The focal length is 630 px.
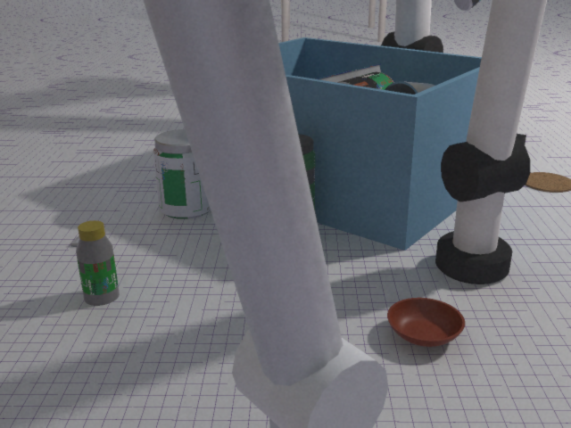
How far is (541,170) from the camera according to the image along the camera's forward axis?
1169mm

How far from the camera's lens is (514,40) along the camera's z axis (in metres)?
0.678

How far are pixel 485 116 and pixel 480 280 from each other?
0.687ft

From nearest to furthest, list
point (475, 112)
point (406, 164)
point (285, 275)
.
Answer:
point (285, 275) → point (475, 112) → point (406, 164)

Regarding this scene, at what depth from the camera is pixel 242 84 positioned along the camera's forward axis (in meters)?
0.285

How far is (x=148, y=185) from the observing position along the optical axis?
3.688 feet

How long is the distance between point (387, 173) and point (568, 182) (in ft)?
1.419

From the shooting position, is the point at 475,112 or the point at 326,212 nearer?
the point at 475,112

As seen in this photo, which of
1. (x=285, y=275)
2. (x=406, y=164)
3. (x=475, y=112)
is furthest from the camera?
(x=406, y=164)

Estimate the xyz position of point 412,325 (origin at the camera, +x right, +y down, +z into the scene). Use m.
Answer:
(0.145, 0.127, 0.716)

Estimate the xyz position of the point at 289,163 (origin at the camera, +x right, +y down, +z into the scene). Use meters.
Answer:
(0.002, -0.026, 0.318)

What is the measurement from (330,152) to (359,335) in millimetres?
307

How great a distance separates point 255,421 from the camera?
58.4 centimetres

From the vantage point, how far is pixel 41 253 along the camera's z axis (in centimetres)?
89.1

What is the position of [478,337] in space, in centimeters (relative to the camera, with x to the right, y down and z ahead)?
(21.5, 13.8, 69.9)

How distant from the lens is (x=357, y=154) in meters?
0.883

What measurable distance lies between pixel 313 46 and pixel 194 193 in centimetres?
42.9

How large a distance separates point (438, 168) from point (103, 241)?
1.568ft

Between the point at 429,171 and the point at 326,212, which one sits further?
the point at 326,212

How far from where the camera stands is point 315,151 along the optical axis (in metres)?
0.928

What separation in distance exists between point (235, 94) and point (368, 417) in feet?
0.808

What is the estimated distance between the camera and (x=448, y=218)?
98.5 centimetres

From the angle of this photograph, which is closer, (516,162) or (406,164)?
(516,162)
